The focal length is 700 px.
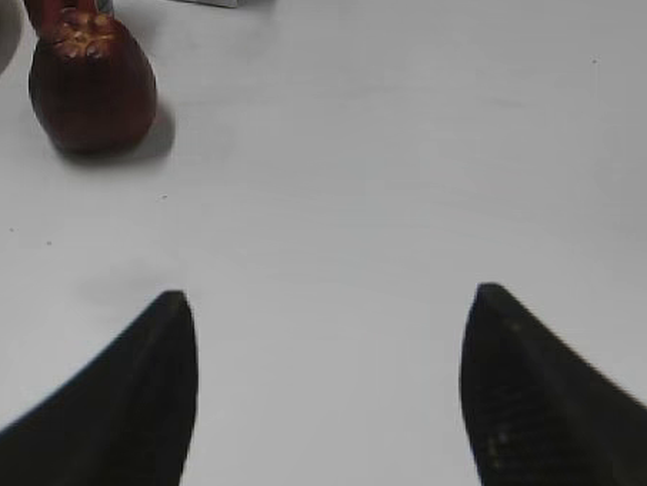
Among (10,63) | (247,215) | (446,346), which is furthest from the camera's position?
(10,63)

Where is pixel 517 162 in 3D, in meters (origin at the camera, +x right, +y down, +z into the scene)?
(0.120, -0.050, 0.427)

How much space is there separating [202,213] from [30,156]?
11.7 centimetres

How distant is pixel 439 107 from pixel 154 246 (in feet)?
0.662

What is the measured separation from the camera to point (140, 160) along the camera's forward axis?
429 mm

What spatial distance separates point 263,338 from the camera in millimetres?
365

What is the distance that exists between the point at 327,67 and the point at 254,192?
0.392 ft

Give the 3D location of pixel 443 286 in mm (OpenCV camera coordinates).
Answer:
(65, 23, 377)

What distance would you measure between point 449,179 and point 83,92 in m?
0.214

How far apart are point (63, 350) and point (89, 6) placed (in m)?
0.215

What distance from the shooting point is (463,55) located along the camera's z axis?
0.486 m

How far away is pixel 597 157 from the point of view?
0.428 metres

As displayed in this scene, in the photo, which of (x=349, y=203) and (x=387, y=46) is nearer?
(x=349, y=203)

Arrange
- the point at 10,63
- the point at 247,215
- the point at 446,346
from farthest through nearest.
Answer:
the point at 10,63
the point at 247,215
the point at 446,346

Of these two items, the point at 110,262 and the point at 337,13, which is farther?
the point at 337,13

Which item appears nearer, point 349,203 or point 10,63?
point 349,203

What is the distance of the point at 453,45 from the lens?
49.3 centimetres

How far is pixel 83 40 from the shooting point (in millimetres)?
369

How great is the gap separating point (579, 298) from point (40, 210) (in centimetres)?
30.4

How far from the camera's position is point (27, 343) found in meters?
0.365

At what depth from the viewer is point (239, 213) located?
0.407m

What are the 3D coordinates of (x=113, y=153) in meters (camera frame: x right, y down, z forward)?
(-0.128, -0.055, 0.430)

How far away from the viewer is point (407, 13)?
513mm
